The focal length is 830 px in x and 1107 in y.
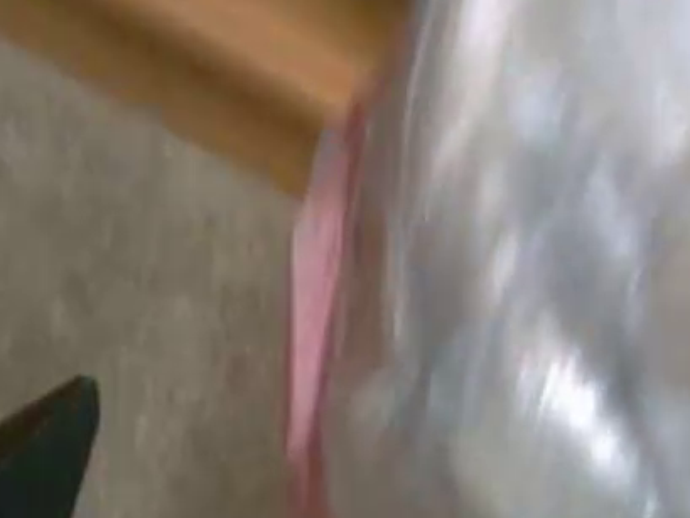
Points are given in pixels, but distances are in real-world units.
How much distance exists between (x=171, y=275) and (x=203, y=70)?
98 mm

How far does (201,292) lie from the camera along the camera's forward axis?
481 millimetres

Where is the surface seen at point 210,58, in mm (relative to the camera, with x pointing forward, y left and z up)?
(503, 79, 87)

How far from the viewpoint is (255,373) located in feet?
1.538

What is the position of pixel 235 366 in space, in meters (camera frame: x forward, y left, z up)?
(0.466, 0.061, -0.046)

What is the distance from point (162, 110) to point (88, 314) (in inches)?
4.84

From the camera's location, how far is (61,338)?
1.424ft

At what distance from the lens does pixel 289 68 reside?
50.8cm

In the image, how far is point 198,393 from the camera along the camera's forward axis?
0.449 meters

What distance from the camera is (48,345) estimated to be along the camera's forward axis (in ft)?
1.410

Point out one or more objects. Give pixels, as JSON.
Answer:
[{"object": "bag", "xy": [638, 338]}]

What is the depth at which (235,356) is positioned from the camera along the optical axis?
0.470 meters

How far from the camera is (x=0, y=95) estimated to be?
0.493m
